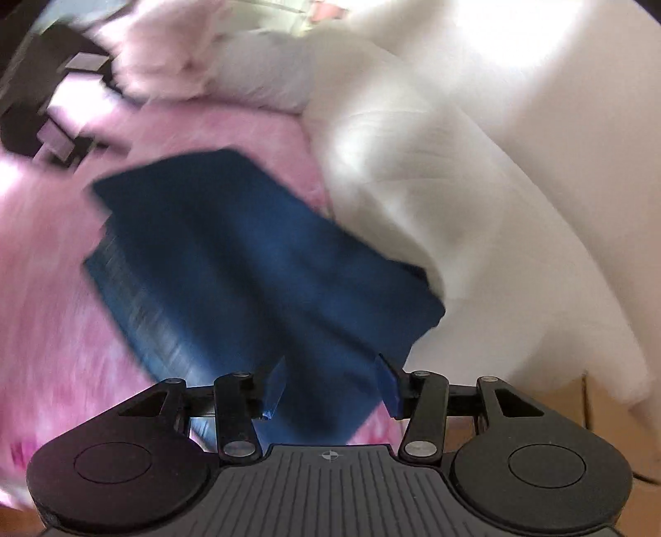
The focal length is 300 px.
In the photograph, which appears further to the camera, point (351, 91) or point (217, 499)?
point (351, 91)

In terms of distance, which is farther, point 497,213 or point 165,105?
point 165,105

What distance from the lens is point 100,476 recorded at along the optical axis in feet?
0.13

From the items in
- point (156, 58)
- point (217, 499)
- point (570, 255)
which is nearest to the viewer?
point (217, 499)

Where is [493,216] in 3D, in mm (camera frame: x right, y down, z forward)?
(228, -100, 365)

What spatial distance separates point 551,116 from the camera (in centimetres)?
38.8

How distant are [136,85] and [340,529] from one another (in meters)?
0.91

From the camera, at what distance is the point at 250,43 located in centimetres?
66.2

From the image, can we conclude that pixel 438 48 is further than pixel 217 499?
Yes

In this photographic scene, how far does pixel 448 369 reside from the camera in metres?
0.37

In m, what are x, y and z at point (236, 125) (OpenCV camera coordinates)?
(-0.223, -0.415, 0.675)

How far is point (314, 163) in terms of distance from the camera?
0.67 m

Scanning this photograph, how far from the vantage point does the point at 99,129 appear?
0.52 m

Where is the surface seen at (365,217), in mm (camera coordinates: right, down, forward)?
(69, -125, 515)

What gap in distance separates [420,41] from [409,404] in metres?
0.96

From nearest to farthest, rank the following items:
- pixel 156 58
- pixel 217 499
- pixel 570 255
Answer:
1. pixel 217 499
2. pixel 570 255
3. pixel 156 58

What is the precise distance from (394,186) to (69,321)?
1.739 ft

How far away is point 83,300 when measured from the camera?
321mm

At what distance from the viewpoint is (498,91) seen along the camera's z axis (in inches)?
18.69

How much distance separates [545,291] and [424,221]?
20.6cm

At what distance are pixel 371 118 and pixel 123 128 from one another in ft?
1.91

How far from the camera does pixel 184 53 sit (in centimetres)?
51.5

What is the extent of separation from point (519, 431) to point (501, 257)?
1.159ft
